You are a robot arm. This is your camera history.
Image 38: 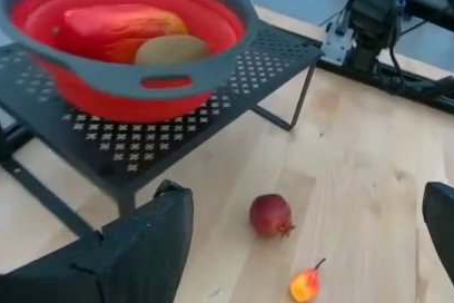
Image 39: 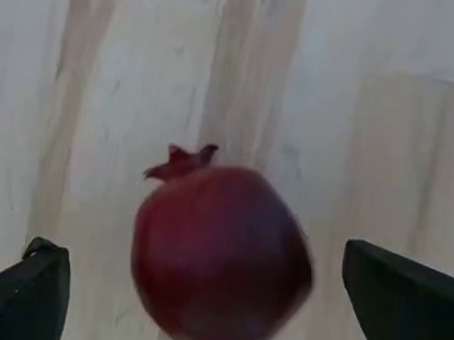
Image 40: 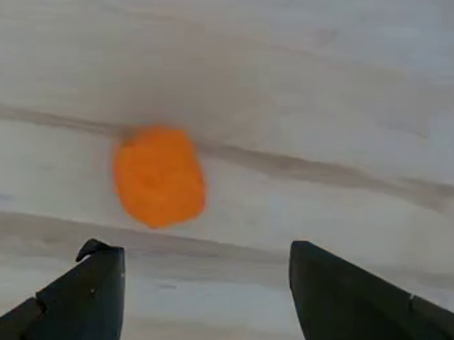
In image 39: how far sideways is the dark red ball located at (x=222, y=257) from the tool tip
0.002 metres right

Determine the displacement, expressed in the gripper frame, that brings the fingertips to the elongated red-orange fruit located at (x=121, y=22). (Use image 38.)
0.142 metres left / 0.039 metres up / 0.225 metres forward

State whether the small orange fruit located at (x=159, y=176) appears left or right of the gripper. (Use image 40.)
left

